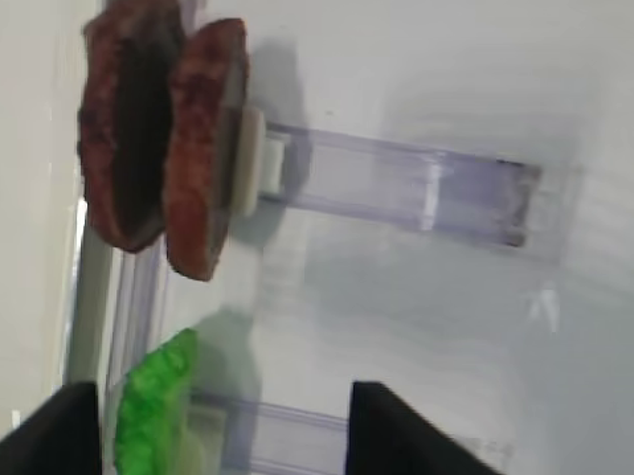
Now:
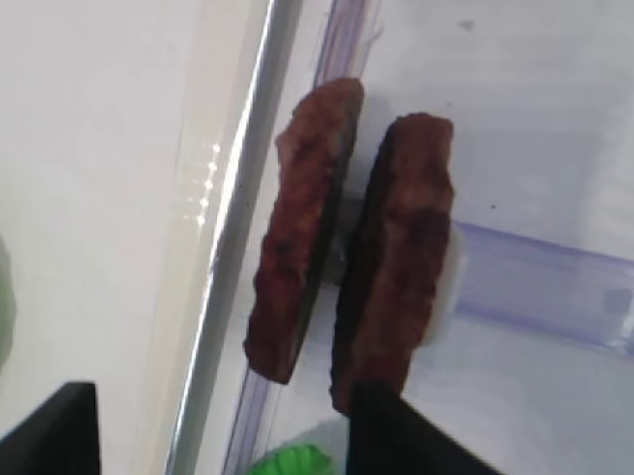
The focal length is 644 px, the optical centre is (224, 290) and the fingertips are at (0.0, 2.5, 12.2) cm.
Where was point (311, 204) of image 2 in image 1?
[106, 76]
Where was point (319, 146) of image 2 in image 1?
[111, 30]
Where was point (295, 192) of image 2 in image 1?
[94, 68]
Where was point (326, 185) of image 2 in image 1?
[117, 60]
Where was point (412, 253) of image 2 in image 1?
[188, 110]
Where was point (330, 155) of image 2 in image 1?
[119, 36]
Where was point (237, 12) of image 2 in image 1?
out of view
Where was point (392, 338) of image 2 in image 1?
[185, 183]
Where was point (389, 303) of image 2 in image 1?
[179, 155]
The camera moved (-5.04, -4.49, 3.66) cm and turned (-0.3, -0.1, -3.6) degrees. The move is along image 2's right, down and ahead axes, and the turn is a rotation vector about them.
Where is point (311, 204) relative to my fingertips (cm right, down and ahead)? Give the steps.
Match in image 1: (106, 76)
Lens distortion: small
Corrected for the turn = (106, 76) rotated by (0.3, 0.1, 3.6) degrees = (121, 65)
Parallax in x = 121 − 311 = -190 px
Pixels from centre = 121 − 224 = -103 px
Depth = (focal length × move right − pixels from centre × move ahead) / parallax = (644 × (-5.04) − (-103) × 3.66) / (-190) = (-3245.76 − (-376.98)) / (-190) = -2868.78 / (-190) = 15.1 cm
Right of the camera = (x − centre x) × depth / focal length = (311 − 224) × 15.1 / 644 = 2.0 cm
Down from the camera = (y − centre y) × depth / focal length = (204 − 290) × 15.1 / 644 = -2.0 cm
Offset = (right, down, depth) − fingertips = (2.0, -2.0, 15.1) − (0.0, 2.5, 12.2) = (2.0, -4.5, 2.9) cm
If I closed now, would that point be between the fingertips? no
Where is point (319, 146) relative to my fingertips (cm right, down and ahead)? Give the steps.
Match in image 1: (111, 30)
Lens distortion: small
Corrected for the turn = (111, 30) rotated by (0.3, 0.1, 3.6) degrees = (129, 20)
Parallax in x = 129 − 319 = -190 px
Pixels from centre = 129 − 224 = -95 px
Depth = (focal length × move right − pixels from centre × move ahead) / parallax = (644 × (-5.04) − (-95) × 3.66) / (-190) = (-3245.76 − (-347.7)) / (-190) = -2898.06 / (-190) = 15.3 cm
Right of the camera = (x − centre x) × depth / focal length = (319 − 224) × 15.3 / 644 = 2.3 cm
Down from the camera = (y − centre y) × depth / focal length = (146 − 290) × 15.3 / 644 = -3.4 cm
Offset = (right, down, depth) − fingertips = (2.3, -3.4, 15.3) − (0.0, 2.5, 12.2) = (2.3, -5.9, 3.1) cm
If I closed now, would that point be between the fingertips? no
